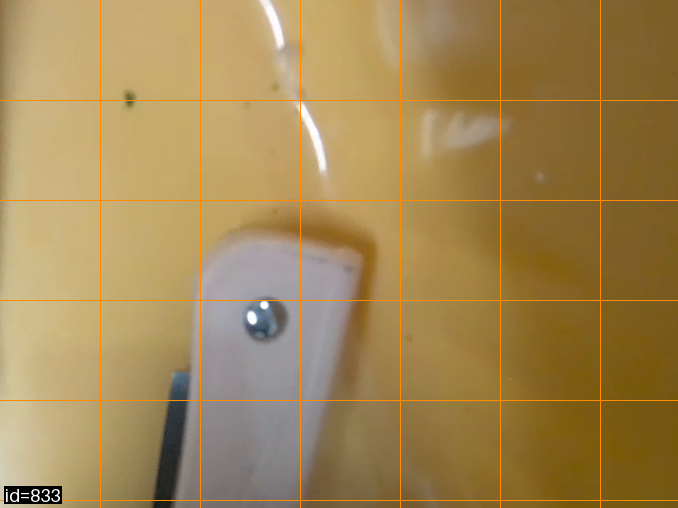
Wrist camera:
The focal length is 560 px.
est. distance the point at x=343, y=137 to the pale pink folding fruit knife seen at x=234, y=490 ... 1.9 inches
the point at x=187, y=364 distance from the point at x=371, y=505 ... 1.5 inches
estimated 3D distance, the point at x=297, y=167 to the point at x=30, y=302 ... 1.7 inches
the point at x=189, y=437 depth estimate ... 3.0 inches
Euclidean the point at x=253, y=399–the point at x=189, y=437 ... 0.4 inches
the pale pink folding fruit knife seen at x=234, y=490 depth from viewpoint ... 3.1 inches
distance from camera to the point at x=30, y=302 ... 2.9 inches
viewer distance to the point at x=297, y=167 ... 3.2 inches
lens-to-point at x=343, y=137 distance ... 3.3 inches
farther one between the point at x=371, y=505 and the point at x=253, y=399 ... the point at x=371, y=505
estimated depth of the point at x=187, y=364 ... 3.2 inches
